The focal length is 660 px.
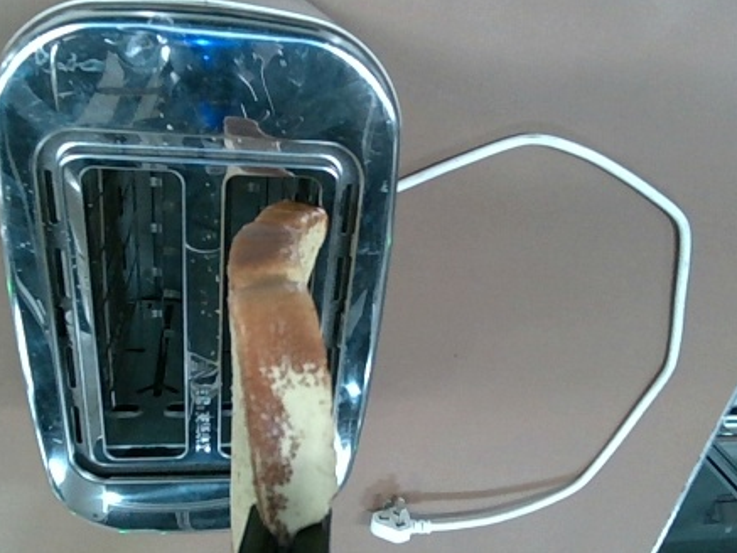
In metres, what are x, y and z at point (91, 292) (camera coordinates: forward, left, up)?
(0.258, 0.112, -0.006)

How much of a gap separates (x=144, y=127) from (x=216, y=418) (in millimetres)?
135

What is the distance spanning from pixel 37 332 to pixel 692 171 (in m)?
0.449

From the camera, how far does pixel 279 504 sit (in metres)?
0.139

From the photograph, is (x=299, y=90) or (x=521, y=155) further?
(x=521, y=155)

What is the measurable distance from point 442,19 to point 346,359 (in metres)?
0.232

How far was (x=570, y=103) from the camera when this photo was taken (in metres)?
0.448

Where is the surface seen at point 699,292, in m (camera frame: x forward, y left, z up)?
(0.545, -0.270, -0.014)

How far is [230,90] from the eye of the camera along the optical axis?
0.228 meters

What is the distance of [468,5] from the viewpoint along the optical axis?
15.99 inches

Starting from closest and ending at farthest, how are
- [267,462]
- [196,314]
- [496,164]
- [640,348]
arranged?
[267,462] → [196,314] → [496,164] → [640,348]

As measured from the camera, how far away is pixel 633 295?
533 mm

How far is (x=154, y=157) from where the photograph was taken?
23.3cm

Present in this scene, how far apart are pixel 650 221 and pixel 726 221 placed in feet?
0.216

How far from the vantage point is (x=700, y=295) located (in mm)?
547

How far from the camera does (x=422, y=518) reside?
605mm

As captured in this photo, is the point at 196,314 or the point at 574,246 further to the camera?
the point at 574,246

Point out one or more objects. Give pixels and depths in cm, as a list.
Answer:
- bread slice (277, 354): 14.3 cm
- toaster (191, 220): 24.6 cm
